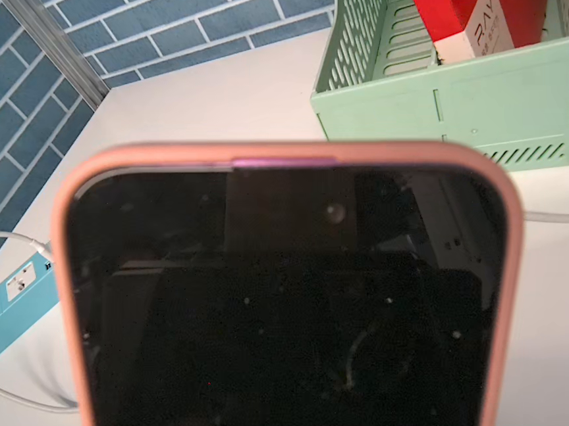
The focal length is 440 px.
From the camera's viewpoint, the closer of point (x=80, y=55) and point (x=299, y=89) is point (x=299, y=89).
Point (x=164, y=2) appears at a camera distance of 62.8cm.
From where the picture was taken, point (x=7, y=256) is about 55.1cm away.
The depth of point (x=546, y=142) is 29.5cm.
